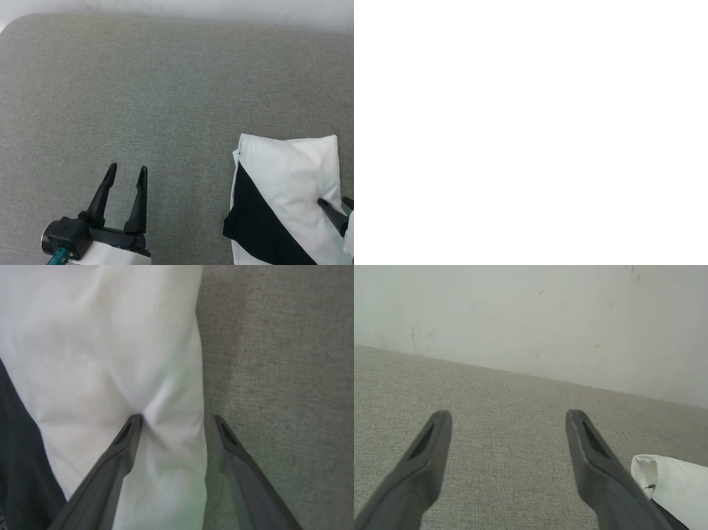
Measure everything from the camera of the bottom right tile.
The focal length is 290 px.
Q1. The point at (500, 305) or the point at (699, 398), which one's closer? Return JSON.
A1. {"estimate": "point at (500, 305)"}

Q2. What's the range from the camera to the point at (583, 275)? I need it in centimetres. Return JSON.
A2. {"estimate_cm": 55.0}

Q3. distance from the point at (691, 389) to the point at (461, 520)? I need it in centimetres. Return JSON.
A3. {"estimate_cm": 70.0}

Q4. does the point at (520, 439) exceed 66cm in distance from the camera
Return JSON.
A4. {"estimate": false}

Q5. how far away is the point at (461, 520) from the camera in this shot
I need it in centimetres. Return JSON.
A5. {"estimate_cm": 22.7}

Q6. How long would a straight line from the point at (520, 439) to the point at (583, 275) be? I need it in centimetres. Return JSON.
A6. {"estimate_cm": 37.8}

